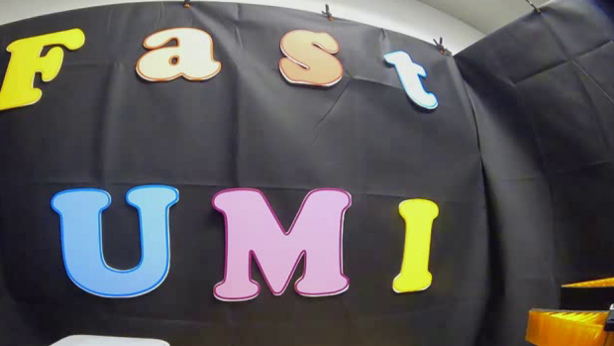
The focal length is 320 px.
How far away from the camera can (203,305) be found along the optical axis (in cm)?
69.7

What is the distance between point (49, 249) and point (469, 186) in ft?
4.322

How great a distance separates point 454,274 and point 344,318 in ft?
1.374

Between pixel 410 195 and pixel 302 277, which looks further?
pixel 410 195

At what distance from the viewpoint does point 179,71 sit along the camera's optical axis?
820 millimetres

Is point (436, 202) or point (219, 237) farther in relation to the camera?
point (436, 202)

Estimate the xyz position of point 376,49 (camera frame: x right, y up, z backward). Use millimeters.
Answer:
(272, 498, -1038)

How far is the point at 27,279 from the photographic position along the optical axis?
560 millimetres

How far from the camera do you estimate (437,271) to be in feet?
2.988

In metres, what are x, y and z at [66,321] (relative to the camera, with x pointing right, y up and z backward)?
(-0.626, -0.437, -0.574)

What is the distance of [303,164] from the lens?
2.778ft

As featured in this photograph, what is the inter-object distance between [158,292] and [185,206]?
0.261 metres

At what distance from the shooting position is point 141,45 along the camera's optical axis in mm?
813

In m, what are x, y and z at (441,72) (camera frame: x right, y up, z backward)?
(0.539, 0.451, -1.105)

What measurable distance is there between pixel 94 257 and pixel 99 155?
0.309 meters

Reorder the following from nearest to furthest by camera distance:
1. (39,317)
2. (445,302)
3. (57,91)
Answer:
1. (39,317)
2. (57,91)
3. (445,302)

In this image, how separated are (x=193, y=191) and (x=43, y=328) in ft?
2.085

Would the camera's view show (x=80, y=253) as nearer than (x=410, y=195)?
Yes

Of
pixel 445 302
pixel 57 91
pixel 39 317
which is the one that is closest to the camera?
pixel 39 317

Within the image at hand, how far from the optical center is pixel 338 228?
82.9 cm

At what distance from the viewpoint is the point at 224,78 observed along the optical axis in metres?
0.850

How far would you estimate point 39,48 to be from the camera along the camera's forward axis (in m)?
0.711

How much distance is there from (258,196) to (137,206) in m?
0.310
